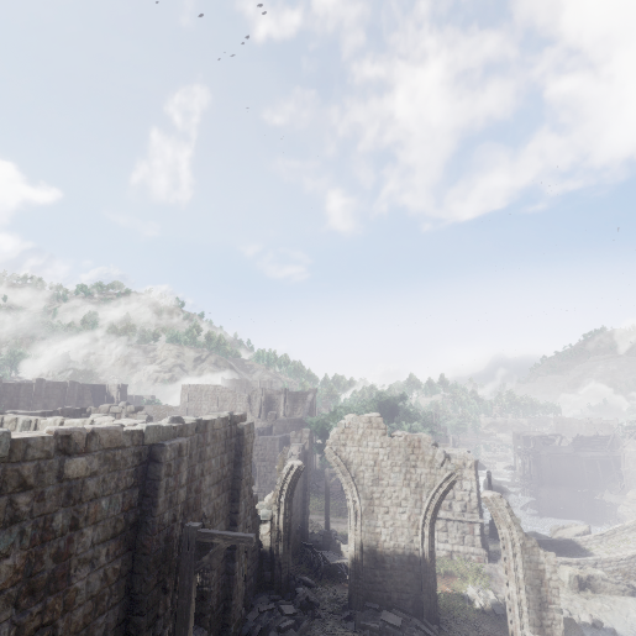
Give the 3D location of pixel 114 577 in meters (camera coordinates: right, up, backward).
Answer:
(-3.97, -5.04, -7.54)

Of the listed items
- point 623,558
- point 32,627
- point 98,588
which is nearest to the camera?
point 32,627

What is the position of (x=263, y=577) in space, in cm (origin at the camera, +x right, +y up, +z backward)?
(-238, -1096, -1689)

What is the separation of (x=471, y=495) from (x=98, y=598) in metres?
24.0

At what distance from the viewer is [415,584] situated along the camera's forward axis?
16.3m

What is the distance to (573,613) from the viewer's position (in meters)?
21.6

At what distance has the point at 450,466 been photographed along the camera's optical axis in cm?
1701

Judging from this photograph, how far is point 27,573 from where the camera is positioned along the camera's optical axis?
563 centimetres

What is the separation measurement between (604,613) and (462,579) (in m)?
6.93

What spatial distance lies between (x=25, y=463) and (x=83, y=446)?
1.15 m

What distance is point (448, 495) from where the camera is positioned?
26.3 metres

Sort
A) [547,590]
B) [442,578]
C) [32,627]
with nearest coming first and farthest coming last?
[32,627], [547,590], [442,578]

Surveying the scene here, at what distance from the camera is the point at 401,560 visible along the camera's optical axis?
1656 cm

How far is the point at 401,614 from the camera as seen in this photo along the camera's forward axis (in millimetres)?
15695

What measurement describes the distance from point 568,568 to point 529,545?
12.9 m

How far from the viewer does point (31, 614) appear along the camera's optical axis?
5.65 meters

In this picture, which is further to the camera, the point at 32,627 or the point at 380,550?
the point at 380,550

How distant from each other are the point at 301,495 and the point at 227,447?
15016 millimetres

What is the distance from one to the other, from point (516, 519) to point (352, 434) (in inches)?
271

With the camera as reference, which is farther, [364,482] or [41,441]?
[364,482]

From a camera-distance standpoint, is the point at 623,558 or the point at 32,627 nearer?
the point at 32,627

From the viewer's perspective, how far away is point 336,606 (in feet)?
56.3

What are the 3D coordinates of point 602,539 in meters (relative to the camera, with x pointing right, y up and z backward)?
(19.16, -15.19, -29.19)
